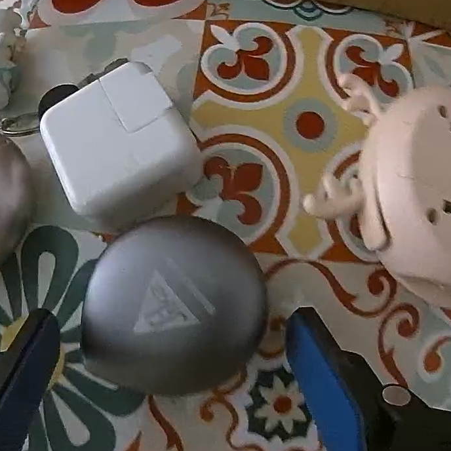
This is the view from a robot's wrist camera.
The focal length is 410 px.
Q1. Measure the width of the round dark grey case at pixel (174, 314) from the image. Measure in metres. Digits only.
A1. 0.051

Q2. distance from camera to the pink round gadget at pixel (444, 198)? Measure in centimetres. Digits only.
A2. 9.1

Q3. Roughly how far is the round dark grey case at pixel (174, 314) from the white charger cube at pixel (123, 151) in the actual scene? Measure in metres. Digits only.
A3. 0.050

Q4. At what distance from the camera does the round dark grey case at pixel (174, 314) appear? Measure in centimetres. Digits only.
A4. 10.5

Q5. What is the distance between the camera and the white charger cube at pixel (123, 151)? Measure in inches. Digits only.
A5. 4.8

